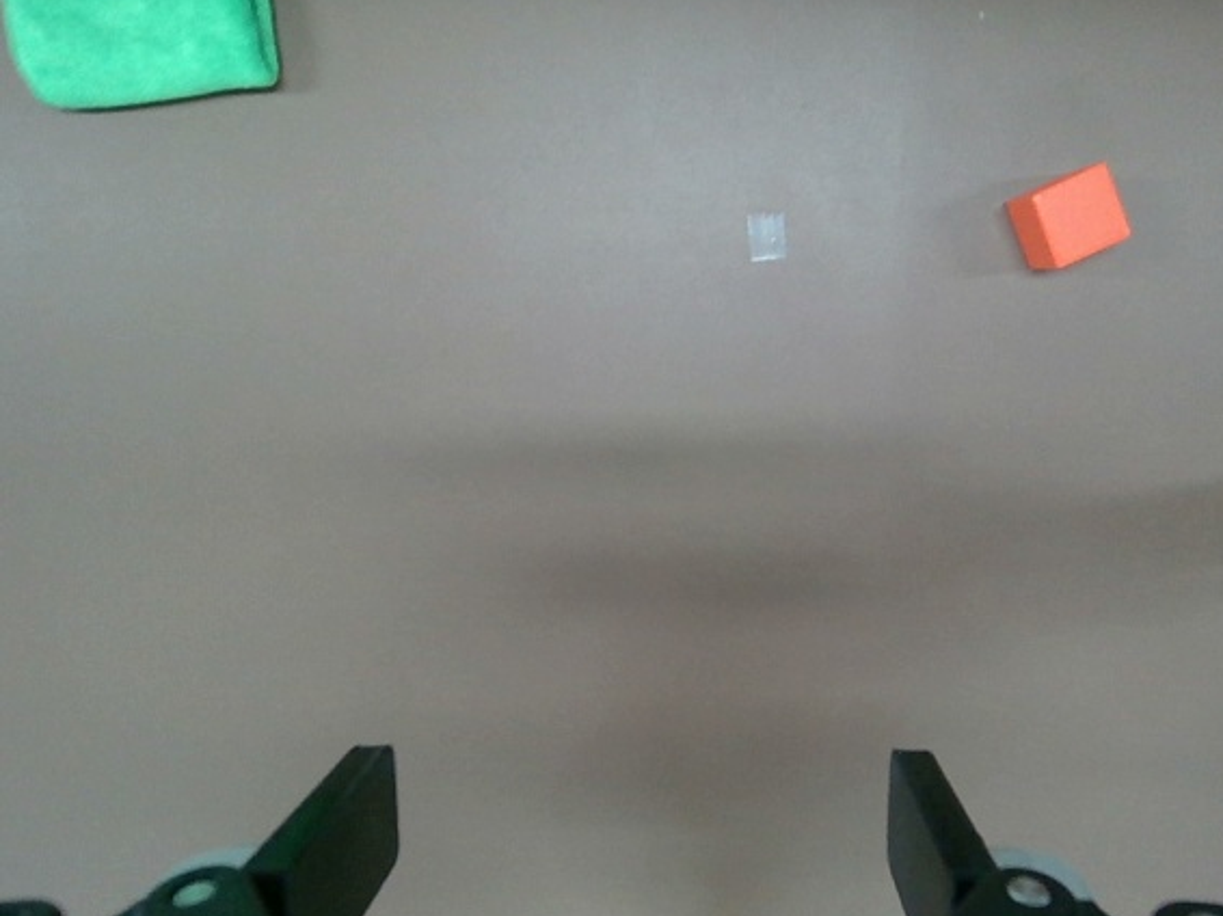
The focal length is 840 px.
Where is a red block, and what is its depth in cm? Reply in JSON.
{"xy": [1068, 217], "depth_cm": 52.0}
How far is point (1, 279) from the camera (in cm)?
57.7
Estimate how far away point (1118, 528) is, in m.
0.602
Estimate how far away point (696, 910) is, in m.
0.665
